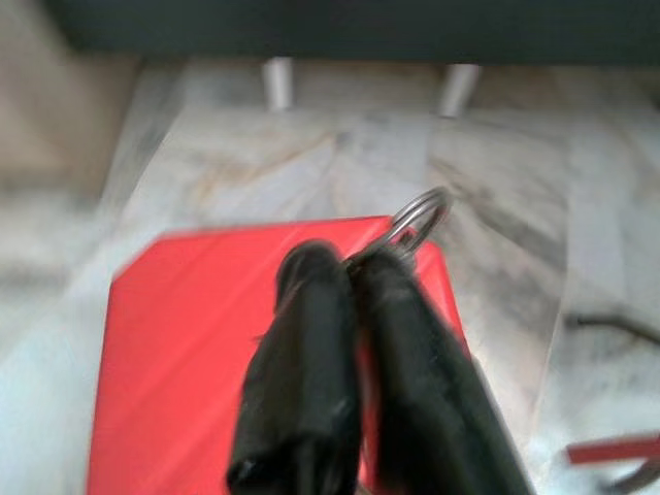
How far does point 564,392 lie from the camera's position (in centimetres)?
71.6

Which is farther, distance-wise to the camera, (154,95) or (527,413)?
(154,95)

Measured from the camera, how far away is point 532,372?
731 mm

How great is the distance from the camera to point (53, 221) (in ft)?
2.770

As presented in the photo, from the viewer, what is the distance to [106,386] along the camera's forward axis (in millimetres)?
279

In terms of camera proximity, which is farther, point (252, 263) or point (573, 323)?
point (573, 323)

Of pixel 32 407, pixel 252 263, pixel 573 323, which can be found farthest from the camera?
pixel 573 323

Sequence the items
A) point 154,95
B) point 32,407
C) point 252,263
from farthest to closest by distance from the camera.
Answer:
1. point 154,95
2. point 32,407
3. point 252,263

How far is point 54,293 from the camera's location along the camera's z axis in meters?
0.777

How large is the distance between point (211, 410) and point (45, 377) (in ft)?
1.966

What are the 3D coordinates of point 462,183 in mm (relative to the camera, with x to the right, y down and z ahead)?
(288, -128, 907)

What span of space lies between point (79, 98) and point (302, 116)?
1.493ft

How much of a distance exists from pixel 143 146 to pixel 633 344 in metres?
1.064

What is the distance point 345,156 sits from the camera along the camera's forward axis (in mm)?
934

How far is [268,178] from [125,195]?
30.1cm

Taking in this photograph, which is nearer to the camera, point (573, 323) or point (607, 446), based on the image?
point (607, 446)

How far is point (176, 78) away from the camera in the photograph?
1021mm

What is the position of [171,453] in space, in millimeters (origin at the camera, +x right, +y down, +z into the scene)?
(-99, 133, 261)

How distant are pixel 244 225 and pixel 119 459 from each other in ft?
2.026

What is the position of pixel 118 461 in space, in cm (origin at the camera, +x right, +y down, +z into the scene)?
(-13.2, 13.7, 25.9)

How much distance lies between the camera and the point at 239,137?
94.8cm

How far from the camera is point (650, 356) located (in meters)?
0.755

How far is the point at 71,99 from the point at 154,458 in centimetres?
76.0
